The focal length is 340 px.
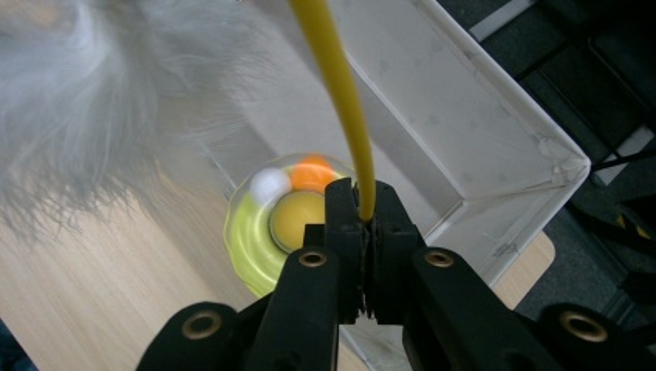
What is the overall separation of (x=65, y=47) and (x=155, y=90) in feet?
0.382

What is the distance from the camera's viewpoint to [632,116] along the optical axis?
1.368 m

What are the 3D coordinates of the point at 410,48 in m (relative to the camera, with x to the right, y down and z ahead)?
(0.102, -0.168, 0.411)

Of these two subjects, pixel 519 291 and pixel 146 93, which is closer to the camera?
pixel 146 93

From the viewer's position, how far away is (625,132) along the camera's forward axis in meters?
1.346

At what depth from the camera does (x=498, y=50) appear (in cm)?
134.6

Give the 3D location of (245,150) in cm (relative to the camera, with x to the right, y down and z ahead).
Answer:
(-11.1, -4.7, 45.5)

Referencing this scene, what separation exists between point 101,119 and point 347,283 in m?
0.458

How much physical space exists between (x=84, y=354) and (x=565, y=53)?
178.5 cm

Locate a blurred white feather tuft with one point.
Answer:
[84, 108]

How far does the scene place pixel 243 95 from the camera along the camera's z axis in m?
0.472

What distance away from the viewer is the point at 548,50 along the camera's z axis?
1.388 meters

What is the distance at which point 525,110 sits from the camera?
0.334m

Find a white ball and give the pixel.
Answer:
[268, 186]

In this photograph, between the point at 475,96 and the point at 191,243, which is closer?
the point at 475,96

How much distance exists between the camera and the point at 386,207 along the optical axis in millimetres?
92

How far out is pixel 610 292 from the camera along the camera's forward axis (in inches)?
47.24

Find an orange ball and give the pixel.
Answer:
(310,175)

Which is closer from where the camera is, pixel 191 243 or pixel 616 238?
pixel 191 243

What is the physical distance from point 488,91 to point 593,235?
48.58 inches
